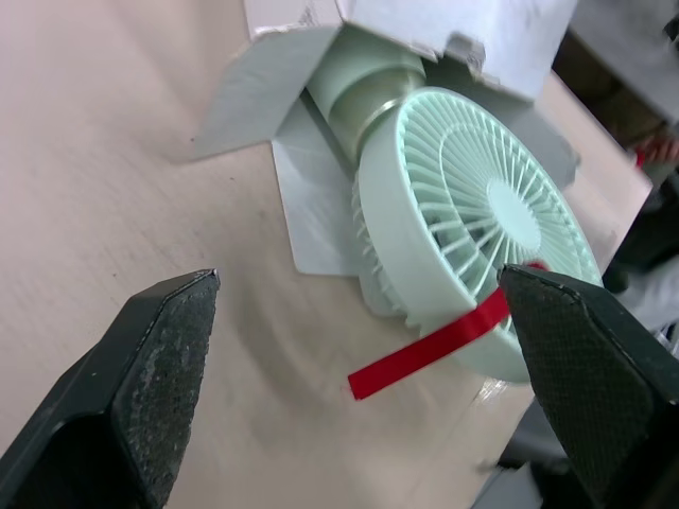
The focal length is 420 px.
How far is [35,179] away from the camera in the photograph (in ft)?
0.535

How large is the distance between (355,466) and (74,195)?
16.1cm

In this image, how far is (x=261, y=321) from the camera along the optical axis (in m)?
0.186

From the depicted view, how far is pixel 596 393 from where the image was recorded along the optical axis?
0.217 feet

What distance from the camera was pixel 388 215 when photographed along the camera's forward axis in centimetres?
14.1

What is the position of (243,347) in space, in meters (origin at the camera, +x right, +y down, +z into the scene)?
(-0.040, 0.040, 0.175)

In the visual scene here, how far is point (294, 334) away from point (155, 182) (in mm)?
94

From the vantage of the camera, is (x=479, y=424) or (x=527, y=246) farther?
(x=479, y=424)

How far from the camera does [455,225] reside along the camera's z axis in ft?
0.478

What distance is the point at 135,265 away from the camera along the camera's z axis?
16.7 centimetres

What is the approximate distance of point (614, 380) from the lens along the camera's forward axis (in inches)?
2.46

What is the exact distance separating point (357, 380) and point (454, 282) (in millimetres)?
45

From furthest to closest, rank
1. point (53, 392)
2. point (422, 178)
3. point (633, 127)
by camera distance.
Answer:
point (633, 127) → point (422, 178) → point (53, 392)

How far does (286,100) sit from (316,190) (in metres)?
0.056

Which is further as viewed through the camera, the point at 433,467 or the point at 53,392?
the point at 433,467

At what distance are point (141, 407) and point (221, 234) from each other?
0.461ft

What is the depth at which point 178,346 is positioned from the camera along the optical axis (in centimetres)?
7.5

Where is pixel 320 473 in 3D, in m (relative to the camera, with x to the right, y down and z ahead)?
(-0.007, 0.089, 0.167)

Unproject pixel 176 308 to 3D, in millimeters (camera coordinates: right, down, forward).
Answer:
(-29, 10, 75)

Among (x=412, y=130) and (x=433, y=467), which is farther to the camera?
(x=433, y=467)

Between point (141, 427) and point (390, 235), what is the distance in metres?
0.097

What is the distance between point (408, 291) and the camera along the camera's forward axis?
0.457 feet

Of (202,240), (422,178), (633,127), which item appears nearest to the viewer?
(422,178)
